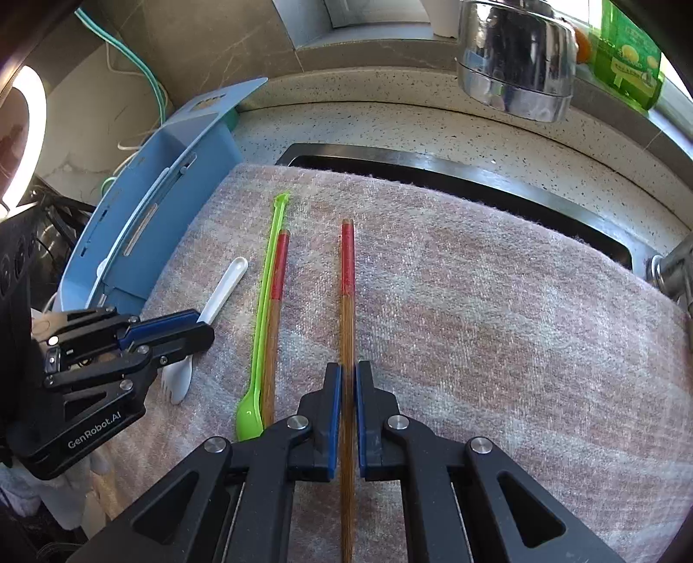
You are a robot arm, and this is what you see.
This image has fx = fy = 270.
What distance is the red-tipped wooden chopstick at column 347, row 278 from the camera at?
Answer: Estimated at 0.137 metres.
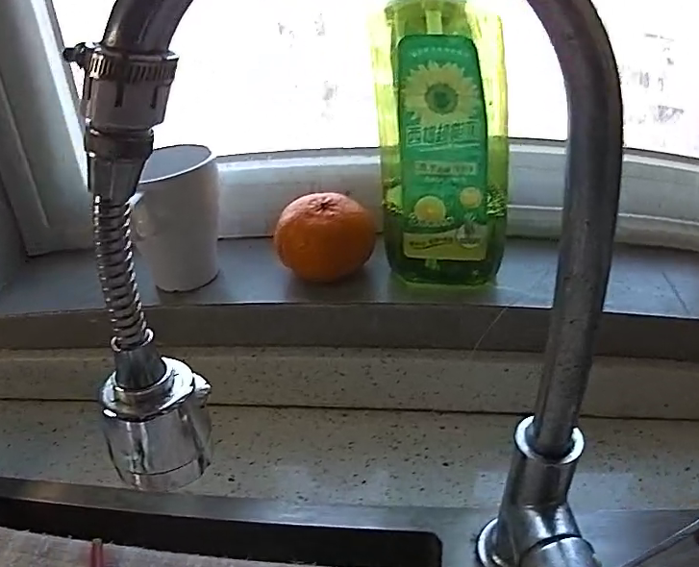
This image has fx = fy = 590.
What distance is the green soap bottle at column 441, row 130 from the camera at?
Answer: Estimated at 0.378 metres.
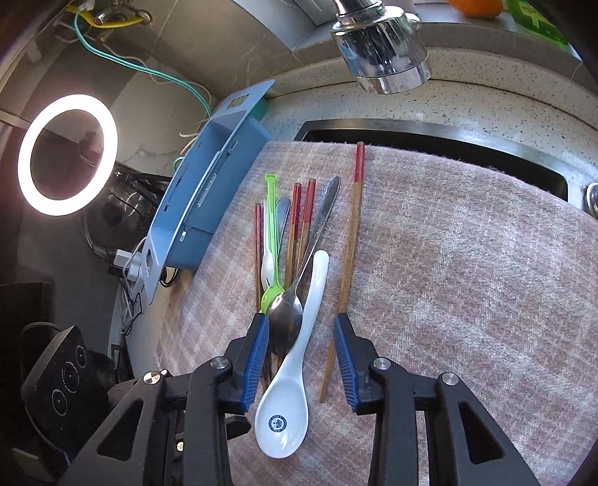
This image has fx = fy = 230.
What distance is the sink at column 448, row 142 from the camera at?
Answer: Estimated at 0.171 metres.
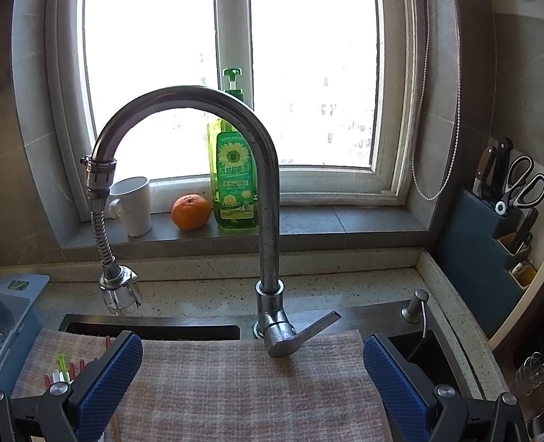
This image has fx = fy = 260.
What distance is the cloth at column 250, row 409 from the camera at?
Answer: Estimated at 0.241 metres.
